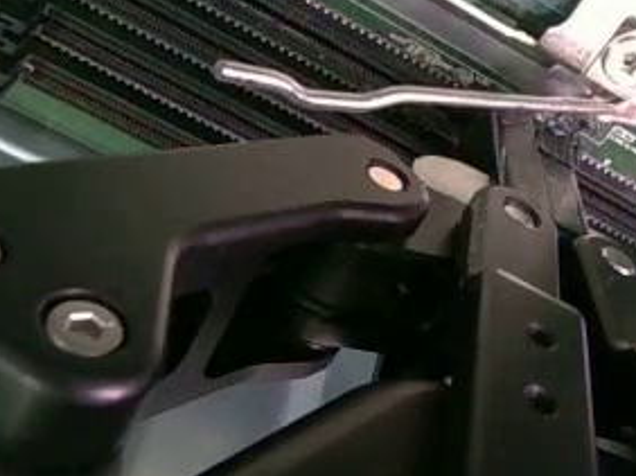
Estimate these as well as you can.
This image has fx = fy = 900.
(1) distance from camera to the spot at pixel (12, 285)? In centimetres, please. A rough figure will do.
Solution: 7 cm.
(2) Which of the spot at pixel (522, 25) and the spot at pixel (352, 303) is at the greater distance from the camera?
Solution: The spot at pixel (522, 25).
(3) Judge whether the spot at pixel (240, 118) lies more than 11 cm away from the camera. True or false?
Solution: True.
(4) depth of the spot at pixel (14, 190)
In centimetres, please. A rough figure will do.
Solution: 8 cm.
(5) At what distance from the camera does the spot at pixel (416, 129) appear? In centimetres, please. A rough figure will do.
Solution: 16 cm.
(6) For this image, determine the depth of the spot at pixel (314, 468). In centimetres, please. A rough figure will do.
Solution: 8 cm.
